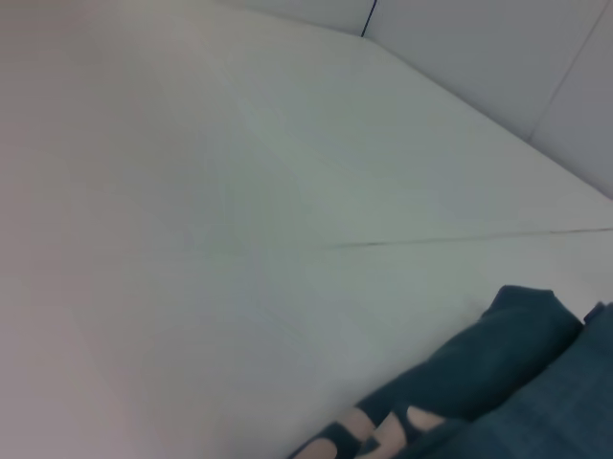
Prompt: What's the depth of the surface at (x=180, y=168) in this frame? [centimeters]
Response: Around 42.0 cm.

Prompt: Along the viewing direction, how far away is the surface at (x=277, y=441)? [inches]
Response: The surface at (x=277, y=441) sits about 9.8 in away.

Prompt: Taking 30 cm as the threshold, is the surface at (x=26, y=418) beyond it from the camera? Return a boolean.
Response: False

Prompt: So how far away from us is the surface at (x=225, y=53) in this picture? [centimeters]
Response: 69.5 cm.

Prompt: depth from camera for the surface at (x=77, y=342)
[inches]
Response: 10.1 in, roughly.

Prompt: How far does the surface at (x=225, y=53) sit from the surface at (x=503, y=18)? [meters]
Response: Straight line: 0.433 m.

